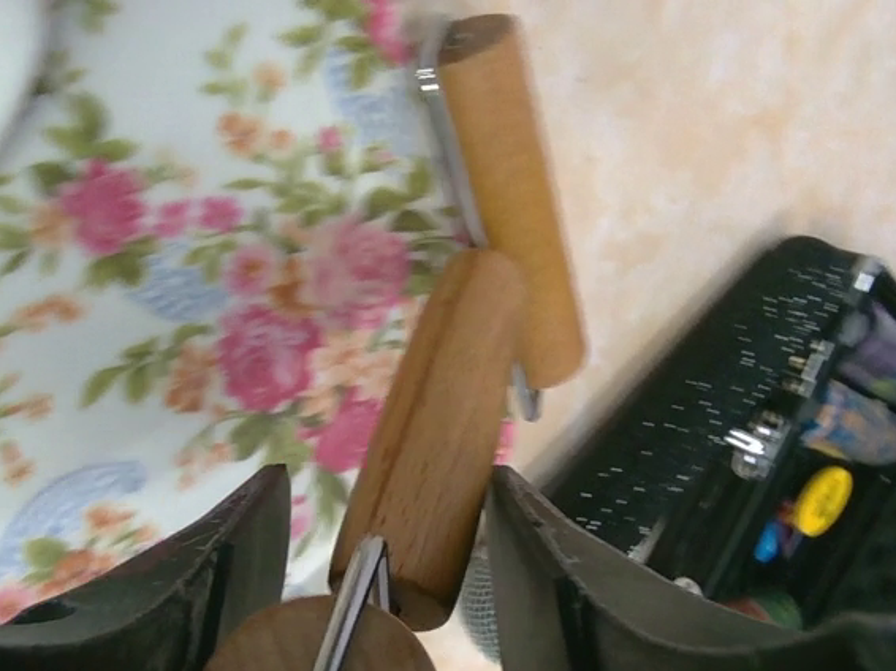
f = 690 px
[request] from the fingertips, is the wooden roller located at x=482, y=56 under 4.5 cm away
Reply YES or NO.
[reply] NO
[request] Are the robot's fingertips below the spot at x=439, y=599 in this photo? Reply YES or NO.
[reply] NO
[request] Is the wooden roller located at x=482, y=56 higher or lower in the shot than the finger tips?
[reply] higher
